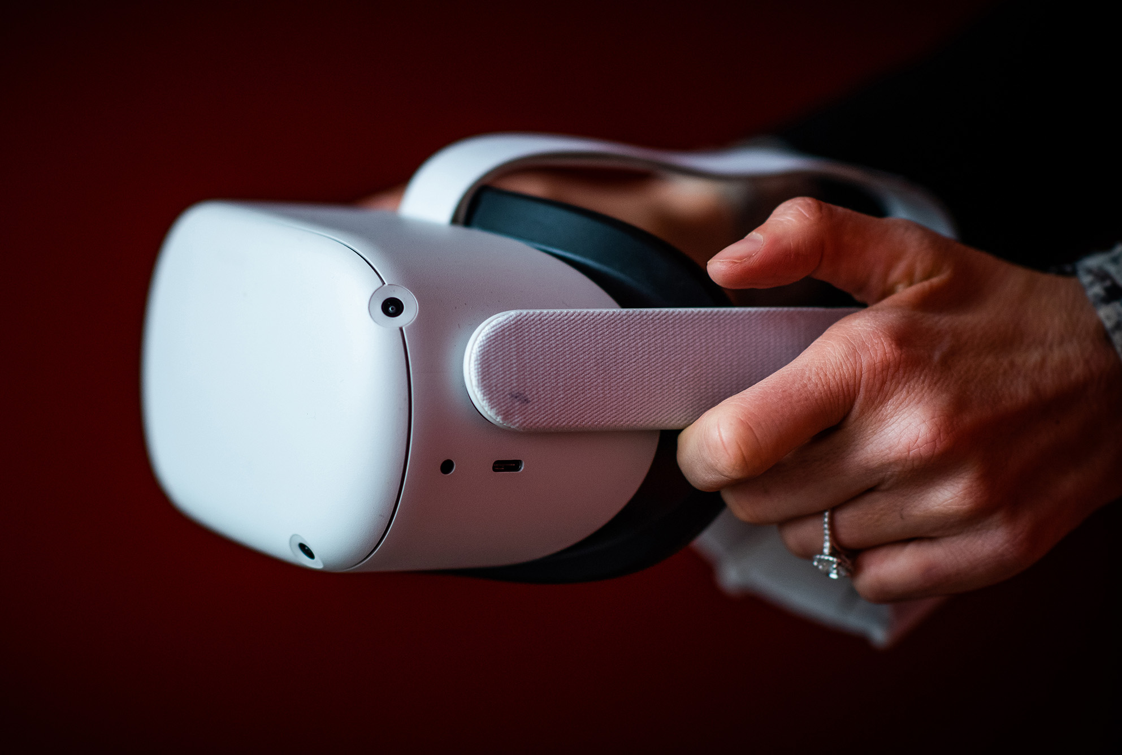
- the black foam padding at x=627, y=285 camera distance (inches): 10.1
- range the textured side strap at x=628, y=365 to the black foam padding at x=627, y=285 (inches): 1.1
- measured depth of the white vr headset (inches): 9.0
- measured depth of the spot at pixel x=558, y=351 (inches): 9.1
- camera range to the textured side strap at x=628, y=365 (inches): 9.3
